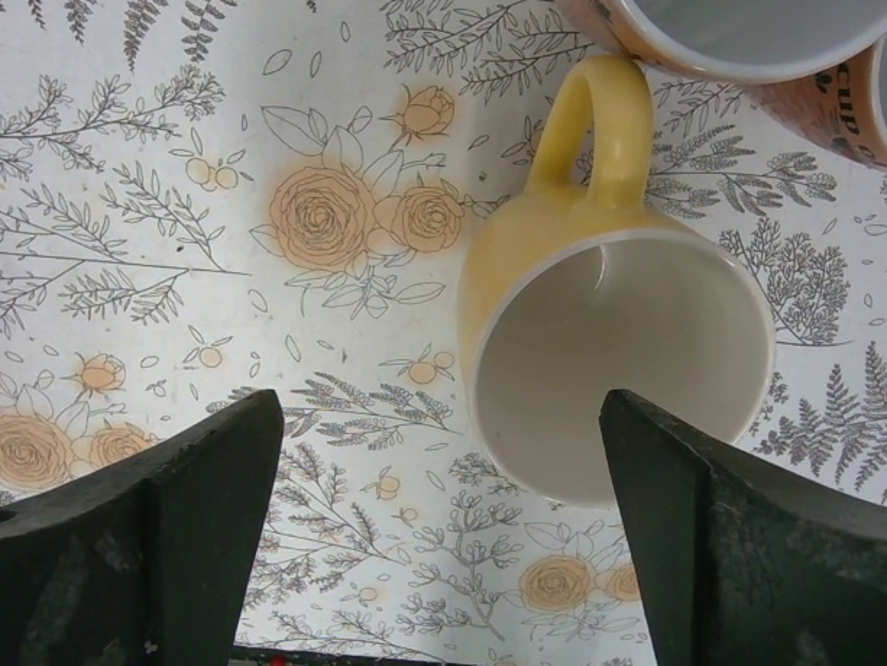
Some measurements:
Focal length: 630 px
Discarding the one that sits lower in the picture, which of the yellow handle seen at <602, 100> or the mug seen at <611, 304> is kept? the yellow handle
Would the yellow handle seen at <602, 100> have a smaller row number than the mug seen at <611, 304> in an image array where row 0 is the top? yes
If someone wants the gripper to back off from the mug seen at <611, 304>, which way, right or left, should they move it in the camera's view? left
Would it be accurate to say the yellow handle seen at <602, 100> is farther from the camera than the mug seen at <611, 304>? no
Looking through the wrist camera, on which side of the gripper would you not find the mug seen at <611, 304>: right or left? left
